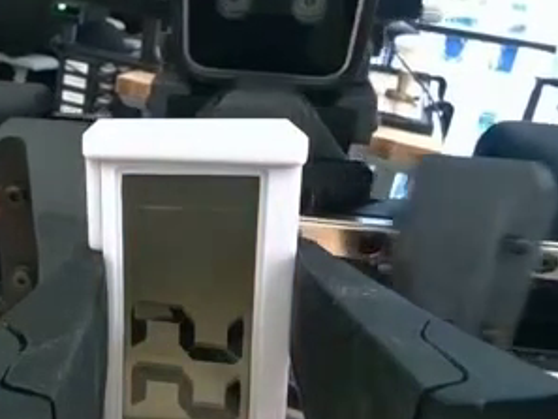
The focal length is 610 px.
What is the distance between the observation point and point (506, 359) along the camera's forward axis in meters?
0.073

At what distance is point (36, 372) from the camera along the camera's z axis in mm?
61

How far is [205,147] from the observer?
3.66 inches

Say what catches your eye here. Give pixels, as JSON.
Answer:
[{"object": "block", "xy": [113, 401]}]

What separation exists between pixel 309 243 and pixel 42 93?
0.088 meters

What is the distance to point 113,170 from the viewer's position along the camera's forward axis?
0.303 feet

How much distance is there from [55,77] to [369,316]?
1.725m

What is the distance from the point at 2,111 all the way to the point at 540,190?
0.120m

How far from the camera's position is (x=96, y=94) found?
1.589 meters

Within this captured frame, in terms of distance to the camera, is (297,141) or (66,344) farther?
(297,141)

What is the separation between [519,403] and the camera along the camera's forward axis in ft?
0.177

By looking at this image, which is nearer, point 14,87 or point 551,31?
point 14,87

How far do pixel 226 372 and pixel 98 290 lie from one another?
30 mm

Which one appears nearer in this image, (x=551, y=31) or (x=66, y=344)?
(x=66, y=344)

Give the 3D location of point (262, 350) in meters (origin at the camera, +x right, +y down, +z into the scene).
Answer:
(-0.003, 0.023, 0.104)

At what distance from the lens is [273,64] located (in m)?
0.156

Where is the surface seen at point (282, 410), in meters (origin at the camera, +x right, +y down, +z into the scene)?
(0.000, 0.034, 0.107)

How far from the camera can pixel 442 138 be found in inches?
57.51
